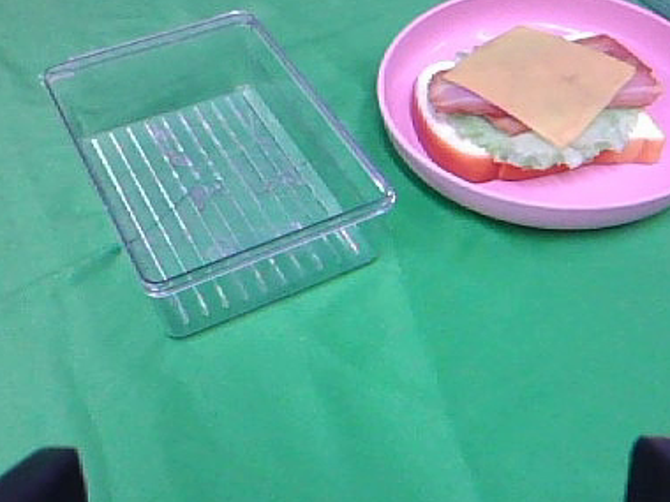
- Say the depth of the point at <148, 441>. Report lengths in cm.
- 40.1 centimeters
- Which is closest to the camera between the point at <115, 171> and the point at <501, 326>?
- the point at <501, 326>
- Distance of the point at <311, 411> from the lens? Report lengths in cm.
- 40.9 centimeters
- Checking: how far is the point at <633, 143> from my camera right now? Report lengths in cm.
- 50.5 centimeters
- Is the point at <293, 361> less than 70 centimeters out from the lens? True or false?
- true
